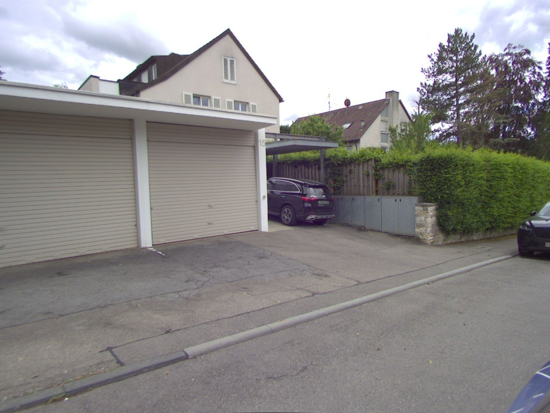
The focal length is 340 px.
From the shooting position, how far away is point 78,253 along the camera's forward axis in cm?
760

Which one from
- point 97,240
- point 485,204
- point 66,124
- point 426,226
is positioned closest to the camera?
point 66,124

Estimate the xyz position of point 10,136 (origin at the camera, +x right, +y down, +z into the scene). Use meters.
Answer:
(-5.27, -1.34, 6.76)

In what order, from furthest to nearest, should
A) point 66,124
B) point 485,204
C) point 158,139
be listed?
point 485,204 → point 158,139 → point 66,124

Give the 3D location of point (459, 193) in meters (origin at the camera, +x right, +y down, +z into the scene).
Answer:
(5.78, -0.39, 10.75)

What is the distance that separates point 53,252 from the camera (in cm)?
730

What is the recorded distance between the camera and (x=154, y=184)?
866 cm

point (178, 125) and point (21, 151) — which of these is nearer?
point (21, 151)

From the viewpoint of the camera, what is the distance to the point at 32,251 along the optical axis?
7.07 metres

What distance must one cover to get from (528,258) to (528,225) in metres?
0.97

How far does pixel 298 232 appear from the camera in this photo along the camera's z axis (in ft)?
35.8

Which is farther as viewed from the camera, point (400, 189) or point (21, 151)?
point (400, 189)

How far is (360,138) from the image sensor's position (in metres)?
34.9

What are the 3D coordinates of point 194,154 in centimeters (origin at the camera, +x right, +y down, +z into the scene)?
(-223, -139, 939)

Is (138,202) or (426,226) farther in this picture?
(426,226)

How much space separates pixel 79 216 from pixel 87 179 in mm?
821

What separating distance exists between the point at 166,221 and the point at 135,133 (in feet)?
7.39

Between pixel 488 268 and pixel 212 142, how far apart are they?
7.56m

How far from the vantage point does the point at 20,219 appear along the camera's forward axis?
692 centimetres

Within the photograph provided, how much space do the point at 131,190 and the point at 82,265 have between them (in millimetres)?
2262

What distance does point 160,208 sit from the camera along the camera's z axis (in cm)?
878

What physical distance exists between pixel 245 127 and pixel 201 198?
2.52 meters

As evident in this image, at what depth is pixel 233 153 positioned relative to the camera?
10187 millimetres
